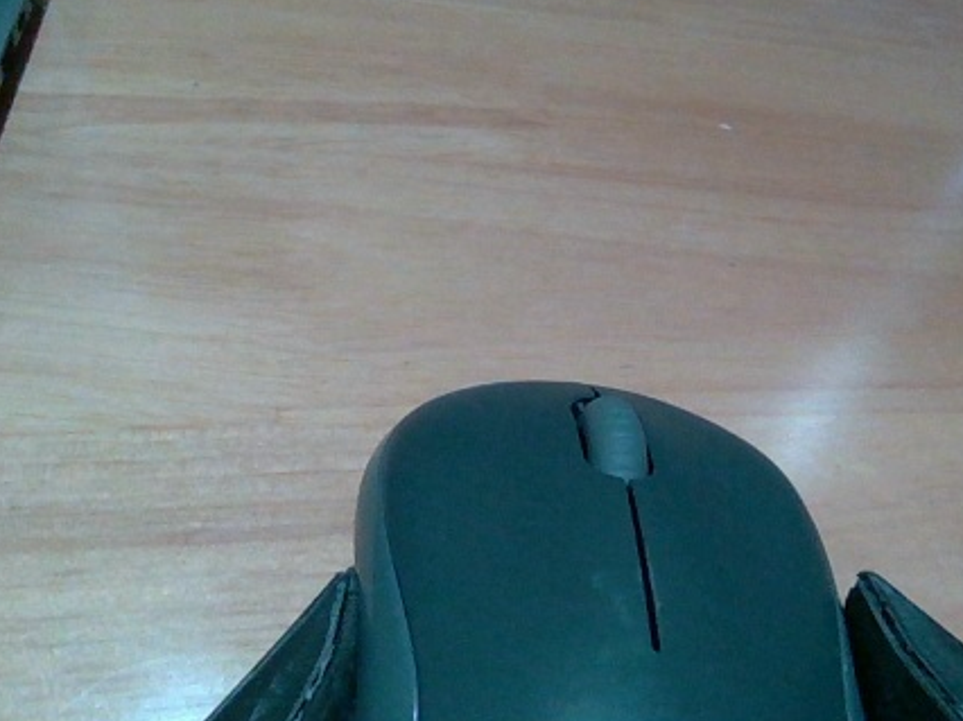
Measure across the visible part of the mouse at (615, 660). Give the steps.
True size ≈ 5.0 cm
Edge pixels: (358, 658), (850, 663)
Apparent size = √((850 − 358)² + (663 − 658)²) = 492 px
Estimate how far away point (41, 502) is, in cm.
12.7
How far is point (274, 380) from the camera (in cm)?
15.2
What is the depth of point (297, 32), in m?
0.23
